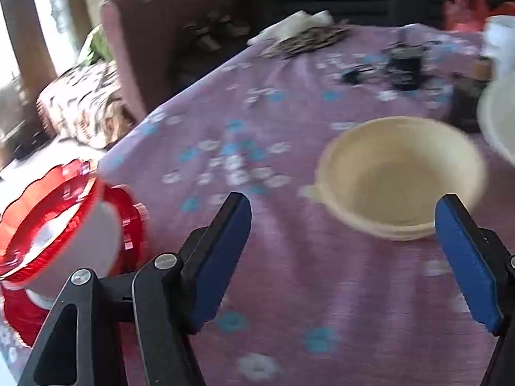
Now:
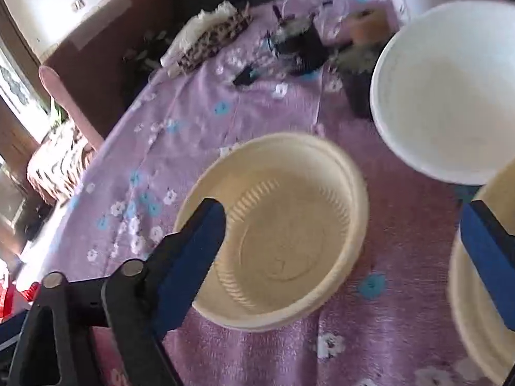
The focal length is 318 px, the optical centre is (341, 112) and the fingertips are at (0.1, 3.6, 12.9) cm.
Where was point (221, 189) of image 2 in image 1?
[362, 144]
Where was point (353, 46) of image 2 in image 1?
[466, 78]
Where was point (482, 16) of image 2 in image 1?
out of view
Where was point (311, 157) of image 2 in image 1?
[444, 137]
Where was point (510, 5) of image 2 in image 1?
out of view
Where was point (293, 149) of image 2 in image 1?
[430, 129]
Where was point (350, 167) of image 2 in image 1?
[474, 147]
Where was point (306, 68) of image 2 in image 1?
[411, 86]
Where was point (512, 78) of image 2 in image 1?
out of view
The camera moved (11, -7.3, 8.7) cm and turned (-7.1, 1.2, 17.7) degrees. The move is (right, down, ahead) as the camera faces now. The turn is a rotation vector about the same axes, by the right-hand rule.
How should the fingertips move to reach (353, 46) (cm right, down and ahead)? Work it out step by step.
Same point in image 1: (466, 78)
Lens distortion: too large to triangulate
Depth: about 29.0 cm
Right of the camera: about 1.1 cm
Down from the camera: about -6.2 cm
From the fingertips = (right, down, depth) - fingertips = (1.1, -6.2, 29.0) - (0.1, 3.6, 12.9) = (1.0, -9.8, 16.1) cm
Is that point where the fingertips would close? no
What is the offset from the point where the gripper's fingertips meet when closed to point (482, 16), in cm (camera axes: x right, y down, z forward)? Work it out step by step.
Same point in image 1: out of view, so can't triangulate
Depth: about 22.8 cm
Right of the camera: about 11.3 cm
Down from the camera: about -7.7 cm
From the fingertips = (right, down, depth) - fingertips = (11.3, -7.7, 22.8) - (0.1, 3.6, 12.9) = (11.2, -11.3, 9.9) cm
Is that point where the fingertips would close? no
